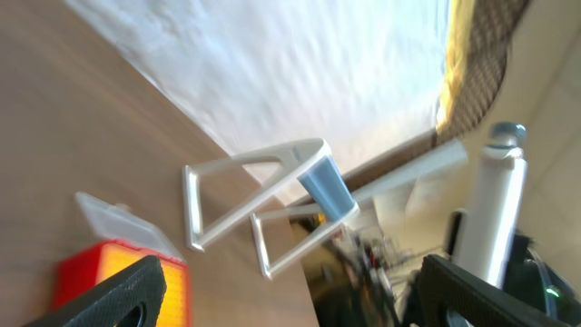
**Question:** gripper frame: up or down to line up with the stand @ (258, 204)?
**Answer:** down

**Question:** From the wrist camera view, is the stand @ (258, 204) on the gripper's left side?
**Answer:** yes

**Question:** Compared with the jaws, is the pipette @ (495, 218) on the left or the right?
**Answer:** right

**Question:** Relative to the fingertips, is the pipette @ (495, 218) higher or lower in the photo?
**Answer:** higher

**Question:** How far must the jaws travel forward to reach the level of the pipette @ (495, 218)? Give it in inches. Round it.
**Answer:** roughly 6 in

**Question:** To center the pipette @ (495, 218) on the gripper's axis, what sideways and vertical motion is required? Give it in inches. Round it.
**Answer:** 7 in to the right / 3 in down

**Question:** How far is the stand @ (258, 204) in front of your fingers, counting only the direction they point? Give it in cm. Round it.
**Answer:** roughly 33 cm

